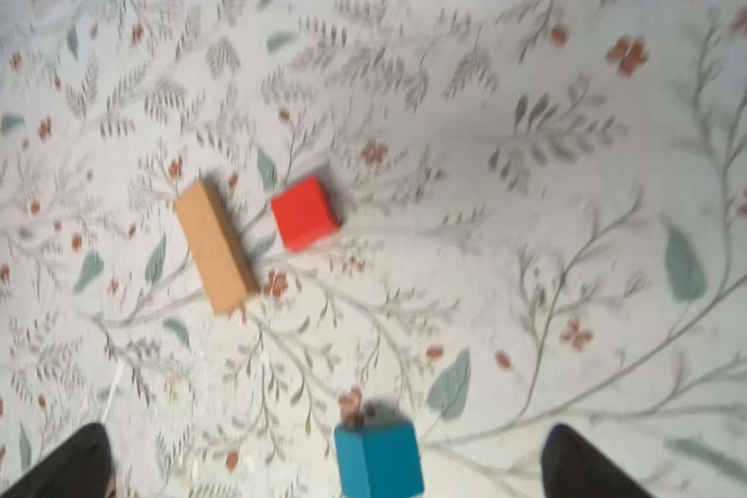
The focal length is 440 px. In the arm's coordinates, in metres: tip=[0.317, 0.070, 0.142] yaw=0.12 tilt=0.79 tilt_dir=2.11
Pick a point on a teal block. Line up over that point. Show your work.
Teal block: pixel (377, 450)
Spot straight below the gripper: (424, 372)
Gap right in the picture ≈ -0.021 m
Gap up in the picture ≈ -0.031 m
Picture right, in the arm's axes = (cos(yaw), sin(yaw)) = (cos(0.12), sin(0.12)) = (0.993, 0.120)
Picture up, in the arm's axes = (-sin(yaw), cos(yaw)) = (-0.120, 0.993)
Move = gap right × picture right + gap up × picture up = -0.021 × (0.993, 0.120) + (-0.031) × (-0.120, 0.993) = (-0.017, -0.033) m
Goal = tip + move = (0.317, 0.070) + (-0.017, -0.033) = (0.300, 0.037) m
Distance to move = √((-0.017)² + (-0.033)²) = 0.037 m
Already lined up (within 0.02 m)? 0.037 ≥ 0.02, so no
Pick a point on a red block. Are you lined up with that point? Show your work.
Red block: pixel (304, 215)
Spot straight below the gripper: (424, 372)
Gap right in the picture ≈ -0.058 m
Gap up in the picture ≈ 0.076 m
Picture right, in the arm's axes = (cos(yaw), sin(yaw)) = (cos(0.12), sin(0.12)) = (0.993, 0.120)
Picture up, in the arm's axes = (-sin(yaw), cos(yaw)) = (-0.120, 0.993)
Move = gap right × picture right + gap up × picture up = -0.058 × (0.993, 0.120) + 0.076 × (-0.120, 0.993) = (-0.067, 0.069) m
Goal = tip + move = (0.317, 0.070) + (-0.067, 0.069) = (0.250, 0.139) m
Distance to move = √((-0.067)² + 0.069²) = 0.096 m
Lined up (within 0.02 m)? 0.096 ≥ 0.02, so no
